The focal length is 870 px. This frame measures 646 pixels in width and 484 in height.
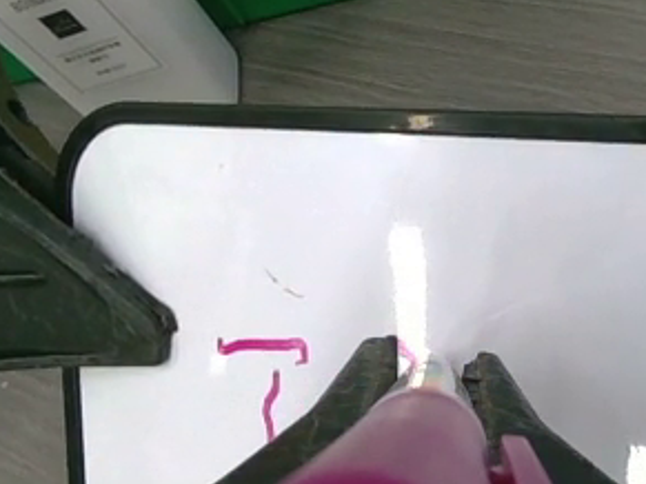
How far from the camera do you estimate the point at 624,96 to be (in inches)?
14.94

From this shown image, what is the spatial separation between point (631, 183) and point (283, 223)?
3.33 inches

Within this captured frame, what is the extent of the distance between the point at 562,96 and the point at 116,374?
0.805 ft

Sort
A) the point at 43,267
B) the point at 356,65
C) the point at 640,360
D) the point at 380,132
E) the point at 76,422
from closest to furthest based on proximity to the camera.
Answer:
1. the point at 640,360
2. the point at 380,132
3. the point at 43,267
4. the point at 76,422
5. the point at 356,65

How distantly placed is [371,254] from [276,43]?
0.973 feet

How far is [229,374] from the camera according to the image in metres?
0.227

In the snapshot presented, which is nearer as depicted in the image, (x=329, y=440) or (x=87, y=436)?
(x=329, y=440)

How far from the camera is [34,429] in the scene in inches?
16.91

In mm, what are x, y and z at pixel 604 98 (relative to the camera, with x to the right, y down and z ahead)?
(128, -65, 383)

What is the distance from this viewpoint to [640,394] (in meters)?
0.176

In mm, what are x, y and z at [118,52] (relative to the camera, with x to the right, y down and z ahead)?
(-92, -87, 417)

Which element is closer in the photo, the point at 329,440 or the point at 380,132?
the point at 329,440

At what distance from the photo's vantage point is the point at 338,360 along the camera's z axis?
8.31 inches

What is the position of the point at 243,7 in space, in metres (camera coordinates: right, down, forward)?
(-0.041, -0.123, 0.470)

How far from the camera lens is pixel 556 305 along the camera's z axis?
184mm

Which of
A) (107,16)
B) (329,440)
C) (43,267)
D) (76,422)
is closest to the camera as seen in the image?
(329,440)

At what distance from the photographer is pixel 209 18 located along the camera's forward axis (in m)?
0.477

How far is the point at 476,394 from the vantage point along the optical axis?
11.9cm

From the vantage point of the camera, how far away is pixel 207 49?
444mm

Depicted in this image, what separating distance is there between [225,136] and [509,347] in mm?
88

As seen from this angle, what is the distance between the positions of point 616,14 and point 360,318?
0.265 m

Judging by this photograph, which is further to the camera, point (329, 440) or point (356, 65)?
point (356, 65)
